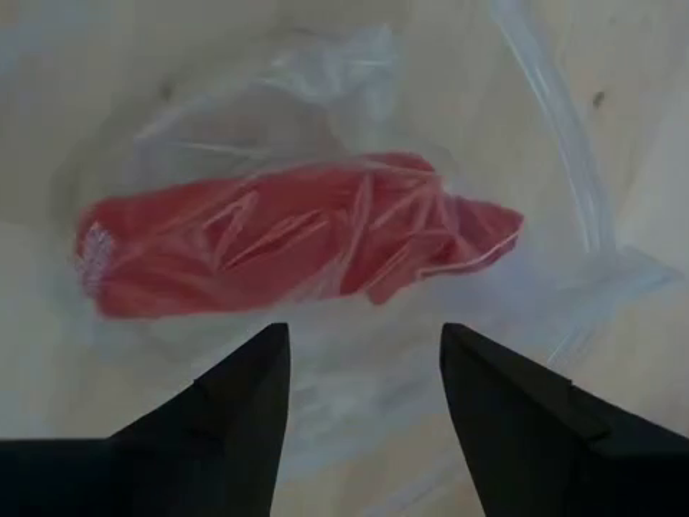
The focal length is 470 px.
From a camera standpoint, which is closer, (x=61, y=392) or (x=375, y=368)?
(x=61, y=392)

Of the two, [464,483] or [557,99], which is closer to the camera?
[557,99]

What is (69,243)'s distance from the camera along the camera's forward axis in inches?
6.28

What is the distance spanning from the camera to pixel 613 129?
211 millimetres

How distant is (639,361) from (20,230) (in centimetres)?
28.6

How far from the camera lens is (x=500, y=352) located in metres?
0.088

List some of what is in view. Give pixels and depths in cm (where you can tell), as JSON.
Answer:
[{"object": "bandage", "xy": [289, 237], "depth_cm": 16.3}, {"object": "clear plastic bag", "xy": [332, 86]}]

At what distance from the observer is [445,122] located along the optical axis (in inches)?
7.42

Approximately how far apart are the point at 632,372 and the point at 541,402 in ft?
0.719

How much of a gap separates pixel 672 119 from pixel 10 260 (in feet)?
0.917

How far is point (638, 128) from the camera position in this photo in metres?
0.214

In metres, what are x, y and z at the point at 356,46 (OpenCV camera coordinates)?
(0.004, -0.078, 0.172)

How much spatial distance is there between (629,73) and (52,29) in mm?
225

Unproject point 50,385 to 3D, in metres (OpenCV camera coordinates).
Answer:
(-0.110, 0.048, 0.169)

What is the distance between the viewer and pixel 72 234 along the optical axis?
0.159 metres

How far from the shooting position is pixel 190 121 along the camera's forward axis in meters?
0.162

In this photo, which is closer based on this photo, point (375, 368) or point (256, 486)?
point (256, 486)

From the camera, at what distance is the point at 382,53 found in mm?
175
